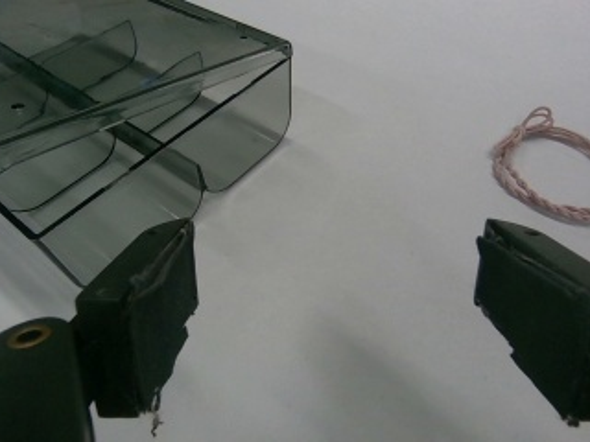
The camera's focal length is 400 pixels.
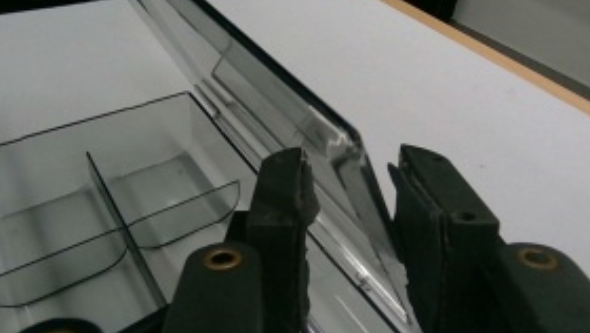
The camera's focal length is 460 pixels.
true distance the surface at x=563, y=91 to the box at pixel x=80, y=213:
0.406 m
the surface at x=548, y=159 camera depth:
0.310 m
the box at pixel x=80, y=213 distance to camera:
0.246 m
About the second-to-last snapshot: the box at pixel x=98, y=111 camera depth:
0.187 m
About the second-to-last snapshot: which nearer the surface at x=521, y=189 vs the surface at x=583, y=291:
The surface at x=583, y=291
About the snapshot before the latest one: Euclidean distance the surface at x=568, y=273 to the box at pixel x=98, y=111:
0.193 m
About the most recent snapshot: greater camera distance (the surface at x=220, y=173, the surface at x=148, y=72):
The surface at x=148, y=72
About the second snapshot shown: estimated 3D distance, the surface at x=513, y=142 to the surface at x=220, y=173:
0.206 m
